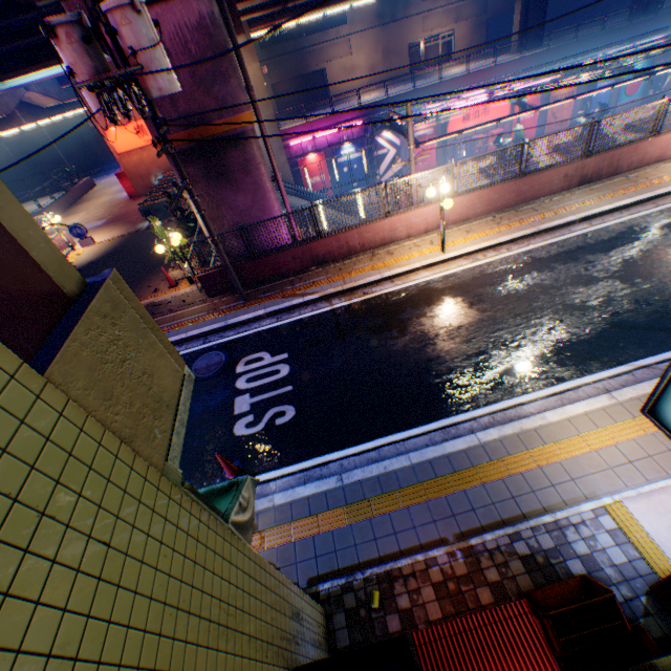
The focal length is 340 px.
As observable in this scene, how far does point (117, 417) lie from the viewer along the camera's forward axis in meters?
2.05

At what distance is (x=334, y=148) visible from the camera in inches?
1231

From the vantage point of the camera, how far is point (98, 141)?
4394 centimetres

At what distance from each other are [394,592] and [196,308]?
10.8 meters

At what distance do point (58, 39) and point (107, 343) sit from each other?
8.46 meters

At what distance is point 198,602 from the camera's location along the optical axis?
221 cm

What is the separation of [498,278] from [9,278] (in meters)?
10.9

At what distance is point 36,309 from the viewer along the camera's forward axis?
220 cm

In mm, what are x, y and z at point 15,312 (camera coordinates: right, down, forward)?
(-2087, -147, 2186)

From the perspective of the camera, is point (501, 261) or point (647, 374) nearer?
point (647, 374)

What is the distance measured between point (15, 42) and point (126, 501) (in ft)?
57.4

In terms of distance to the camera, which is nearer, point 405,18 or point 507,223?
point 507,223

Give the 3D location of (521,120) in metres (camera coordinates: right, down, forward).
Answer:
(18.11, -20.97, 32.66)

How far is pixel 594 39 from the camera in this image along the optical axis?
97.6ft

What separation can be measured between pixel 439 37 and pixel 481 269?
167 ft

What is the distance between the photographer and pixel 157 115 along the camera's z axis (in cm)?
830

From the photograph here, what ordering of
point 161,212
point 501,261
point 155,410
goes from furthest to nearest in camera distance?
point 161,212
point 501,261
point 155,410

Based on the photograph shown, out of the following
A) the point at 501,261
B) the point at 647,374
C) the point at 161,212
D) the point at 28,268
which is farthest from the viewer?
the point at 161,212

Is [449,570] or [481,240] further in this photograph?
[481,240]

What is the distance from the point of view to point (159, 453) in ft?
7.72

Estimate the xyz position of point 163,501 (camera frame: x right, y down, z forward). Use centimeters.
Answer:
(-111, 107, 216)

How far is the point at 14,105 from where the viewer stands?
63.9 ft

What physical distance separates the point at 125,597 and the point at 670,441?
790 centimetres
